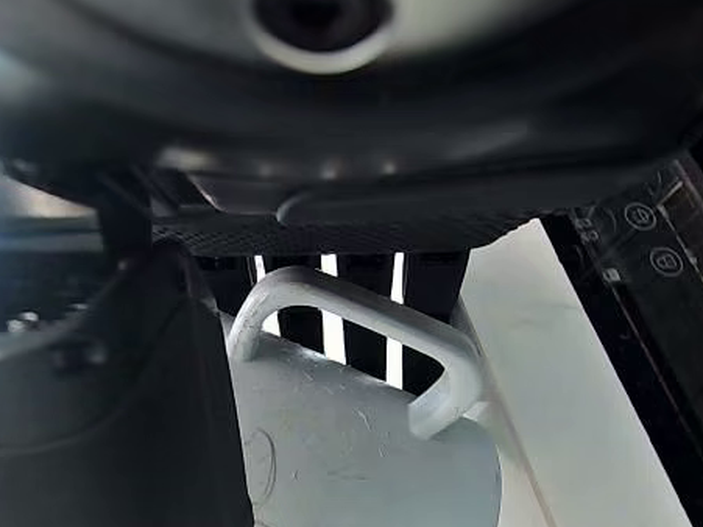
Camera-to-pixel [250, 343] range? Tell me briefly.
The camera's distance to pixel [250, 343] comes out to 112 millimeters.
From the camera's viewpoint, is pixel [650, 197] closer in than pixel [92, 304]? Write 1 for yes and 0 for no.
0
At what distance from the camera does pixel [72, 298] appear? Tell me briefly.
The distance from the camera to pixel [72, 298] is 48 millimeters.
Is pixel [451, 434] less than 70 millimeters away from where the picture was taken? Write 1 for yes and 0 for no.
0
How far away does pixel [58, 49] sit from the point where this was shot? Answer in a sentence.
In this image, the depth of pixel [58, 49] is roughly 44 millimeters.
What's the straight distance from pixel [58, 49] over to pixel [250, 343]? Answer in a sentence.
The actual distance between pixel [58, 49] and pixel [250, 343] is close to 78 millimeters.
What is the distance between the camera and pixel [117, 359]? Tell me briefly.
The distance between the lens and pixel [117, 359] is 48 millimeters.
